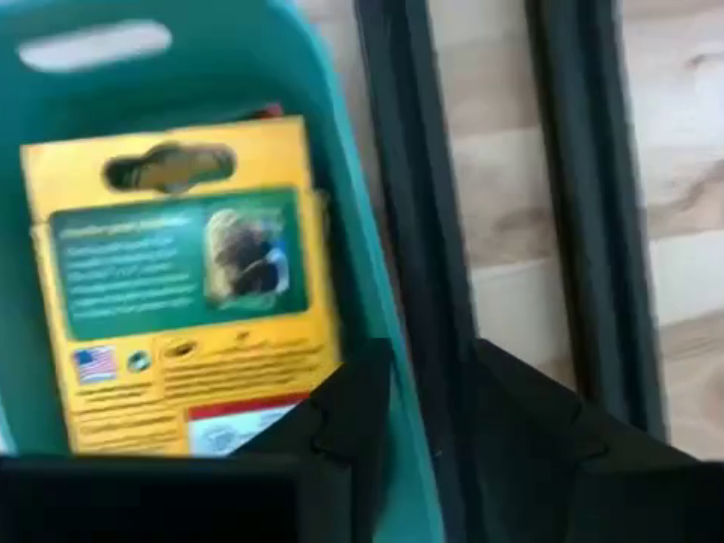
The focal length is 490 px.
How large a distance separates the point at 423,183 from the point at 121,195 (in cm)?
8.5

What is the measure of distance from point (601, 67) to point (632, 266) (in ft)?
0.20

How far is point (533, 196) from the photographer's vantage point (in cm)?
16.3

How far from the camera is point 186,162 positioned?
0.12 m

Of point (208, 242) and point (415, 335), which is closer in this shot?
point (208, 242)

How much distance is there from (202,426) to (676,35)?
189 millimetres

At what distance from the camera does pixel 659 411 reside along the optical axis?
15.1 centimetres

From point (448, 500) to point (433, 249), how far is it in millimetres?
80

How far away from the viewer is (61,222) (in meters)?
0.12

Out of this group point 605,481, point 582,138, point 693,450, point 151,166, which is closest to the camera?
point 605,481

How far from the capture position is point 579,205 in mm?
148

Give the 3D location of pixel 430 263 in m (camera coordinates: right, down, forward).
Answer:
(0.022, -0.003, 0.155)

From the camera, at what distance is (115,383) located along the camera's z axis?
118 mm

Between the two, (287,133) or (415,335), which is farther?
(415,335)

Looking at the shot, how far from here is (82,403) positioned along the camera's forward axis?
118 mm

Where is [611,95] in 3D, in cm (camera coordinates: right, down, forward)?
(7.4, -5.2, 14.1)

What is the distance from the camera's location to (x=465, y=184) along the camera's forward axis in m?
0.16

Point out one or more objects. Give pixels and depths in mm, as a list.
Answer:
- yellow-and-green crayon box (178, 287): 117 mm
